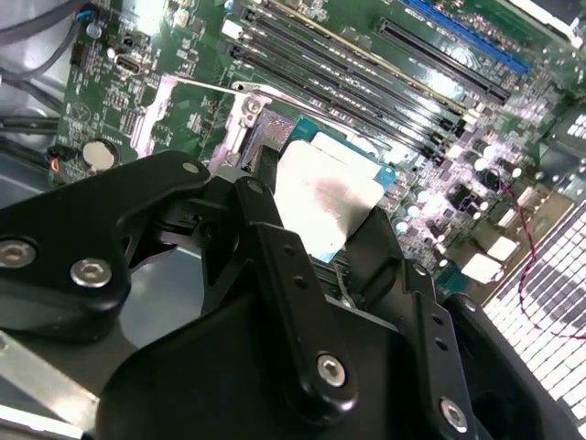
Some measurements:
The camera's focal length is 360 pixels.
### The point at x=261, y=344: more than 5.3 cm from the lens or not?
Yep.

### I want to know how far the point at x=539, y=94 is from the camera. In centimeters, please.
That's 22.5 cm.

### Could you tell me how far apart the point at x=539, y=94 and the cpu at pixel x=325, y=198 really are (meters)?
About 0.174 m, straight-line.

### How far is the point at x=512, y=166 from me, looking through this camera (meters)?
Approximately 0.238 m.

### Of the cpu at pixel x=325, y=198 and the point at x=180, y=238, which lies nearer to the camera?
The point at x=180, y=238 is nearer.

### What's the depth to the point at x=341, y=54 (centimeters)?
I'd estimate 21.1 cm.

